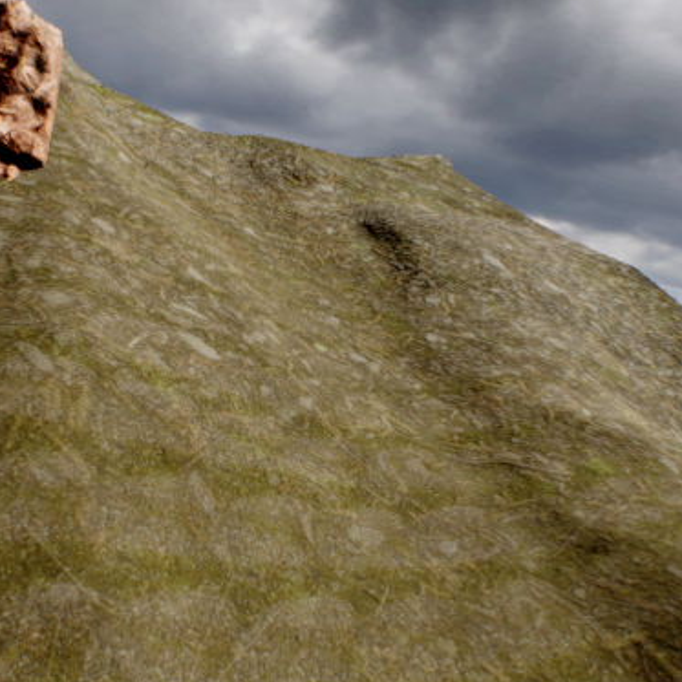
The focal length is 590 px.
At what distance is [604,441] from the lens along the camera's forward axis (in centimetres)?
2363

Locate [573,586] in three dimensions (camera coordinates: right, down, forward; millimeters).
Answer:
(6083, 6626, 16891)

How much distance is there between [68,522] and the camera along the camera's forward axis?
11.8m

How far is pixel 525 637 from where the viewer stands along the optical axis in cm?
1500

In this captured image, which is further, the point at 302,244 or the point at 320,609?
the point at 302,244

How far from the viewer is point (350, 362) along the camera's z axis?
992 inches

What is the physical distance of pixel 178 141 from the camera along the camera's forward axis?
141ft

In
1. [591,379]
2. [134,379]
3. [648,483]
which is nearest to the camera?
[134,379]

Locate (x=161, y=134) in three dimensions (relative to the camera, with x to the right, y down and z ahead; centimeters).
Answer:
(-1351, -1540, 4226)

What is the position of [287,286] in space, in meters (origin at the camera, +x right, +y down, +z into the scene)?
(-2.83, -2.74, 29.29)

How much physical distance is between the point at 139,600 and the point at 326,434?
31.2 ft

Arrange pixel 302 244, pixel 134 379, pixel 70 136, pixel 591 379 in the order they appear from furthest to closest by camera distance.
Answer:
pixel 302 244
pixel 591 379
pixel 70 136
pixel 134 379

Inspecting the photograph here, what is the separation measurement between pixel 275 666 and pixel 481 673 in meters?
5.01

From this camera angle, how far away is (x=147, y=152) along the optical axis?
117 ft

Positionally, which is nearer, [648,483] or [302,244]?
[648,483]

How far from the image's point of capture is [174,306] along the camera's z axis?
2040 centimetres

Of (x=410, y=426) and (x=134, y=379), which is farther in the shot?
(x=410, y=426)

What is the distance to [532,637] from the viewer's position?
49.3ft

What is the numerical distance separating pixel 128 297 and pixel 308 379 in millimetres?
7312

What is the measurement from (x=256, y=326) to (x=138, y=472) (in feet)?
33.3

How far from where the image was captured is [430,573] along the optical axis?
639 inches

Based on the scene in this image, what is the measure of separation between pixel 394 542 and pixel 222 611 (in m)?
5.98

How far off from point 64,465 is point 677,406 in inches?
1385
